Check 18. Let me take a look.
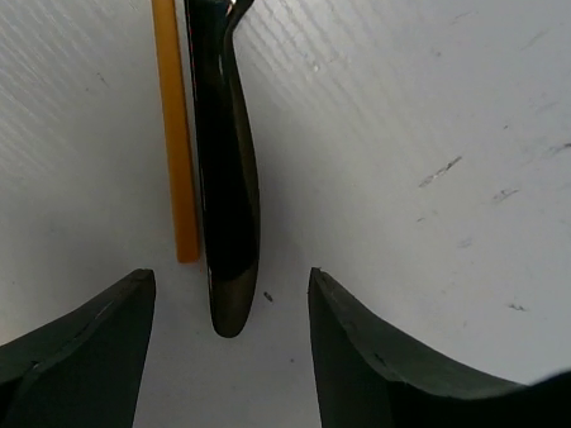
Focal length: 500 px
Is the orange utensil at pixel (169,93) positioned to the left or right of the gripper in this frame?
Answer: left
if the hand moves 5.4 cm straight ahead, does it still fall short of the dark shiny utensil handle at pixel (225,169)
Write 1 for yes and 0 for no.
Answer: 0
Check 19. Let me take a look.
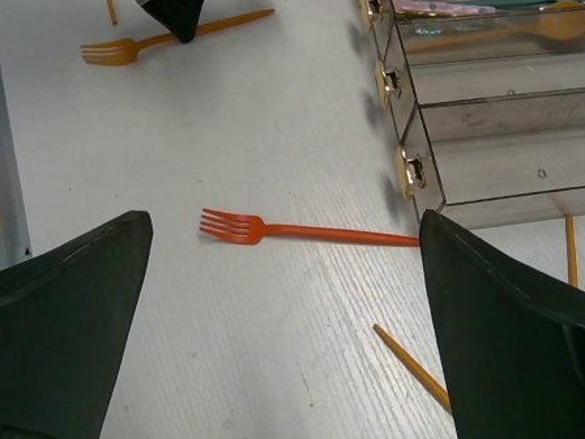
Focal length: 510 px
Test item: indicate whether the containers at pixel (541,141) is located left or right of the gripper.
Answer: right
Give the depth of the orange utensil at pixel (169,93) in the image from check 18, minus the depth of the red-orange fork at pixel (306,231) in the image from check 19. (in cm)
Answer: -24.6
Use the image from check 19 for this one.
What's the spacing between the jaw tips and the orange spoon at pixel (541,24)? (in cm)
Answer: 39.5
